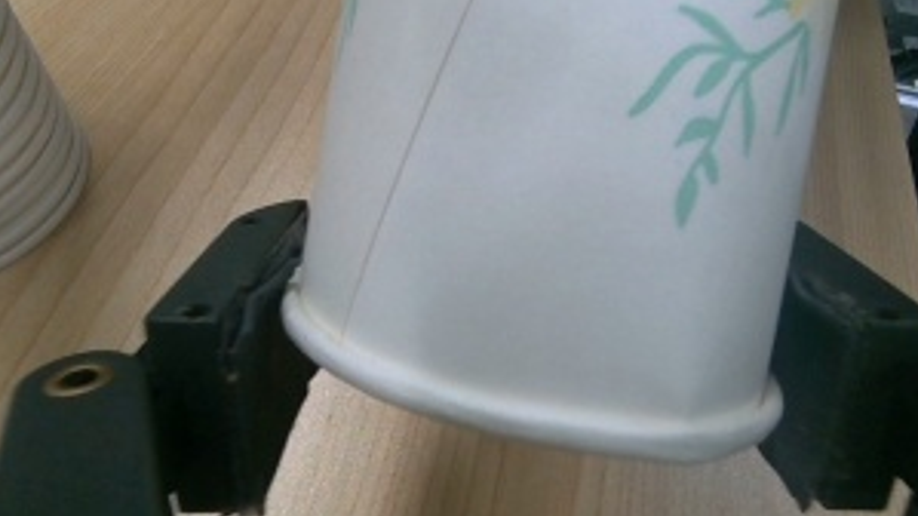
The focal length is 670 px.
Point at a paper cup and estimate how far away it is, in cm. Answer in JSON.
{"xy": [584, 35], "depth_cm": 6.0}
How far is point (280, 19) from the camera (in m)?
0.227
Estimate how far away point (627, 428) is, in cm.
6.6
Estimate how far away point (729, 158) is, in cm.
6.4
